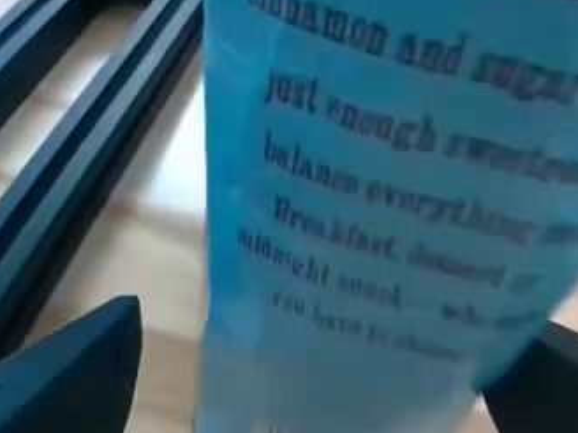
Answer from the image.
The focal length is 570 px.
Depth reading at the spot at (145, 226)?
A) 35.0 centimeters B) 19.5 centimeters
B) 19.5 centimeters
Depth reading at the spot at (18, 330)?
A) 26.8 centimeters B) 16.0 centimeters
B) 16.0 centimeters
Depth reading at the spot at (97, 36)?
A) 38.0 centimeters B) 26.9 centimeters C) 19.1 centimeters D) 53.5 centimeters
B) 26.9 centimeters
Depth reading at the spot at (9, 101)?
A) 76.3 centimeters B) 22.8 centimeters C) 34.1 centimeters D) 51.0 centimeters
B) 22.8 centimeters
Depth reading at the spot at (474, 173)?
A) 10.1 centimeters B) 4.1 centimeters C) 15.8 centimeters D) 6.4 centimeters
D) 6.4 centimeters
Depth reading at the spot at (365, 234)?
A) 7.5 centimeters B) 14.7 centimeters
A) 7.5 centimeters
